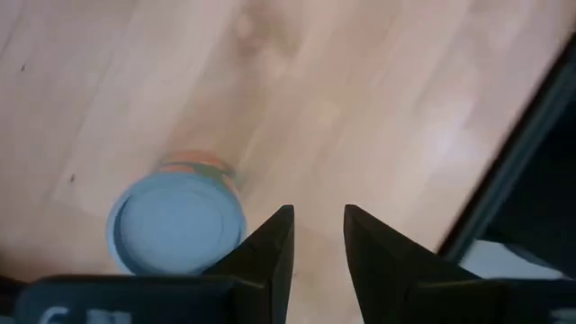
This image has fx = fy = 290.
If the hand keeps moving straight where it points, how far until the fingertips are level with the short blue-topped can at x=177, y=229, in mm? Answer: around 20 millimetres
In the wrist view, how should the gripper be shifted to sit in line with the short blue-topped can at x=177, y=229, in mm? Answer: left by 63 millimetres / down by 19 millimetres
